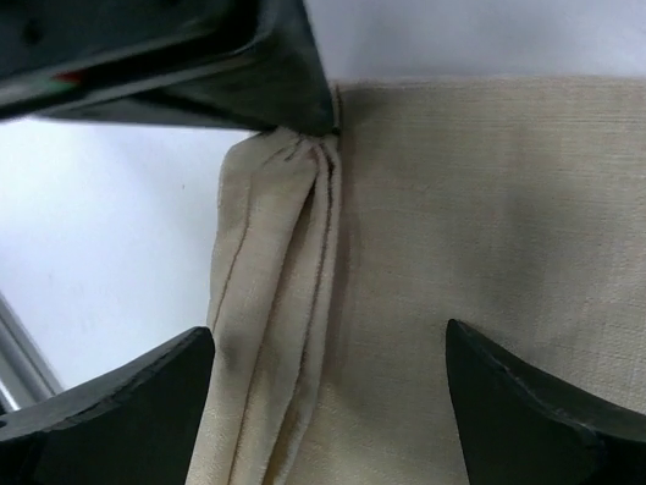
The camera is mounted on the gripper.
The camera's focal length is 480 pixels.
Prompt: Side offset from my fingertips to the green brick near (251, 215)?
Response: Not in this picture

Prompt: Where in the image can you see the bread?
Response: Can't see any bread

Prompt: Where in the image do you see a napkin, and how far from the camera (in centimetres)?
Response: (537, 197), 13.4 centimetres

